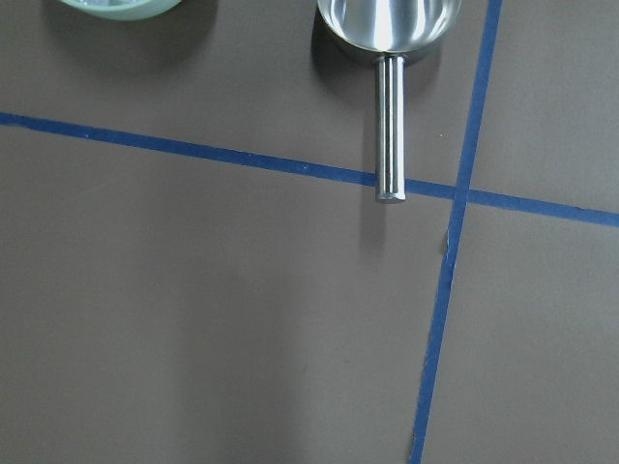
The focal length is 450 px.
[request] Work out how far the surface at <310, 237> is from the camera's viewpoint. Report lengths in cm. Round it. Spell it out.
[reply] Thirty-four centimetres
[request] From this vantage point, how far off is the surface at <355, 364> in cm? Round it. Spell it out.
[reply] Thirty-four centimetres
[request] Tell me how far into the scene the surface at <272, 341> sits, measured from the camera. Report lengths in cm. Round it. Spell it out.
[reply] Thirty-four centimetres
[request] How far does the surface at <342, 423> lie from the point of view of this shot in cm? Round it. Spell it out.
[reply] Thirty-four centimetres
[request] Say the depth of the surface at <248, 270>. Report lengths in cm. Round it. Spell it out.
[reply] Thirty-four centimetres
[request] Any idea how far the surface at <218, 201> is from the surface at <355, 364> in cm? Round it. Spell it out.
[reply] Sixteen centimetres
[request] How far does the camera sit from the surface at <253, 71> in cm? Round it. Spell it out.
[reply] Thirty-four centimetres
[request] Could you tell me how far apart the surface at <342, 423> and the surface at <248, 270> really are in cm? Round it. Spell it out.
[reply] Fourteen centimetres
